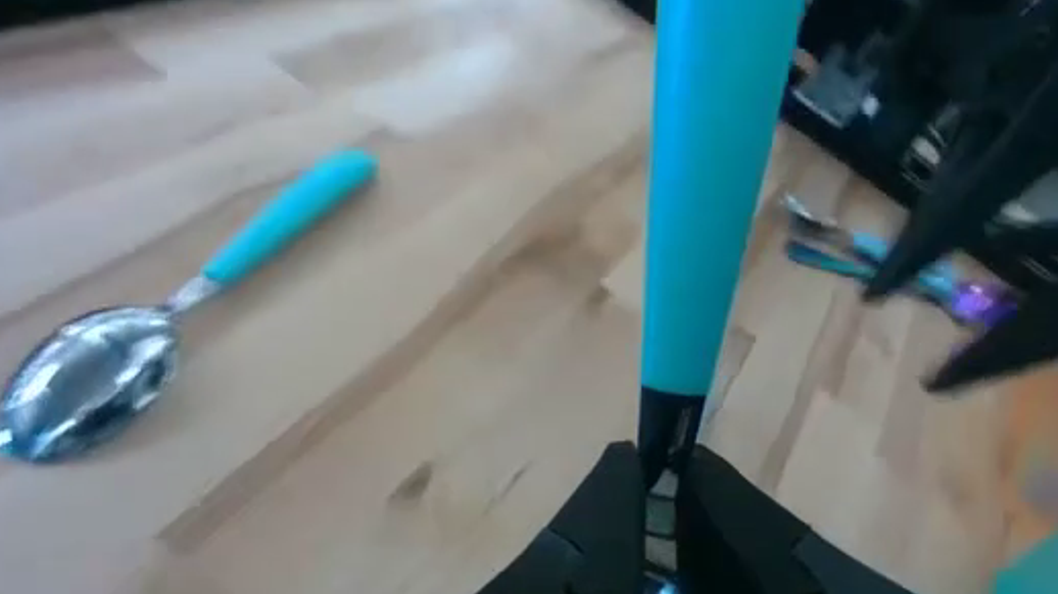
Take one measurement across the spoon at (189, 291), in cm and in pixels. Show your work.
Physical span ~ 18.3 cm
Opposite edges: (4, 453), (352, 151)
Apparent span = sqrt((352 - 4)**2 + (453 - 151)**2) = 461 px
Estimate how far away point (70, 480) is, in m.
0.20
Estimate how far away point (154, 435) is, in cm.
21.9
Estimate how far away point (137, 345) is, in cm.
22.2
